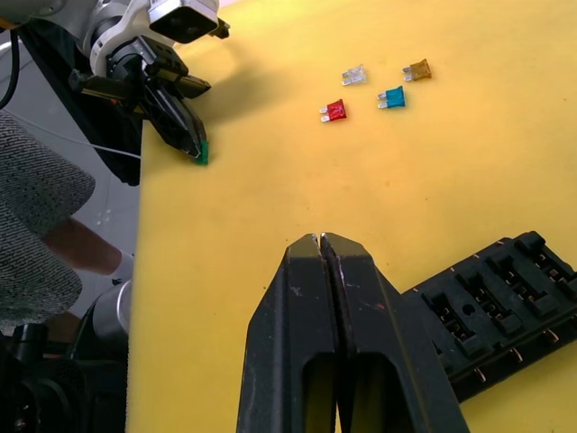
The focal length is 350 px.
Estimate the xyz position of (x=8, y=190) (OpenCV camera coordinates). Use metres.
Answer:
(-0.486, -0.032, 0.601)

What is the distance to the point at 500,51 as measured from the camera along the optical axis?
0.27 meters

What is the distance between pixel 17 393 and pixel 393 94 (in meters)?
0.36

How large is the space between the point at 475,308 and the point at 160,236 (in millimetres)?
203

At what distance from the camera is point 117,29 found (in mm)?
285

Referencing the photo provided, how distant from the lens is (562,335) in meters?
0.15

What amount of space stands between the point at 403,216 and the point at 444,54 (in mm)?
160

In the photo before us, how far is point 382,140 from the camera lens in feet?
0.83

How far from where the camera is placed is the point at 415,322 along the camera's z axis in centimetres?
6.7

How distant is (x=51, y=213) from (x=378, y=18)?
2.257ft

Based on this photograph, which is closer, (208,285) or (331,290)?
(331,290)

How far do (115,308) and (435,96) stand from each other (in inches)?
14.38

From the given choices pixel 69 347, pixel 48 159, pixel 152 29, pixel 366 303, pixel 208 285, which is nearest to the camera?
pixel 366 303

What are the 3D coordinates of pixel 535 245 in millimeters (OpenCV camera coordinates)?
(110, 16, 159)

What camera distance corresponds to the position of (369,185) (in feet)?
0.77

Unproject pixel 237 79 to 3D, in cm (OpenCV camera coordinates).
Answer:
(-5.1, -12.5, 33.9)

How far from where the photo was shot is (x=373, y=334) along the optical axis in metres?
0.06

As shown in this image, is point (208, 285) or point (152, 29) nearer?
point (208, 285)

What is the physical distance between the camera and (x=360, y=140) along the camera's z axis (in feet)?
0.85

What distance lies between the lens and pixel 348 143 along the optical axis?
259mm

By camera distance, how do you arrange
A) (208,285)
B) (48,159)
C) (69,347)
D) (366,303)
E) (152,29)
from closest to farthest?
1. (366,303)
2. (208,285)
3. (152,29)
4. (69,347)
5. (48,159)

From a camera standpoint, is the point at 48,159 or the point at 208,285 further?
the point at 48,159

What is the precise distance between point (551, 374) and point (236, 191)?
20.5cm
